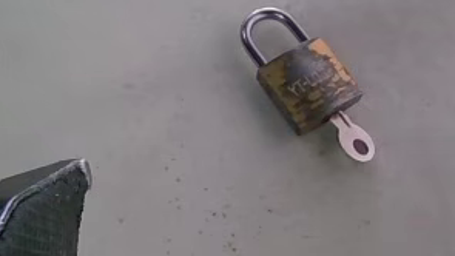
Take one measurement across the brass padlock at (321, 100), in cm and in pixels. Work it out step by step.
Actual span: about 5.9 cm
Edge pixels: (255, 12), (366, 160)
Span in pixels = sqrt((366 - 255)^2 + (160 - 12)^2) = 185 px
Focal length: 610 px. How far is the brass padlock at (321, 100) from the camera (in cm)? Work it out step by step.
Depth = focal length * actual span / span in pixels = 610 * 5.9 / 185 = 19.5 cm
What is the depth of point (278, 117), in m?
0.185
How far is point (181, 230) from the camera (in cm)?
17.0
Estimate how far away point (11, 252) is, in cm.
7.0
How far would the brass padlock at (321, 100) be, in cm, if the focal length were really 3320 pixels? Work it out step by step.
Depth = focal length * actual span / span in pixels = 3320 * 5.9 / 185 = 105.9 cm
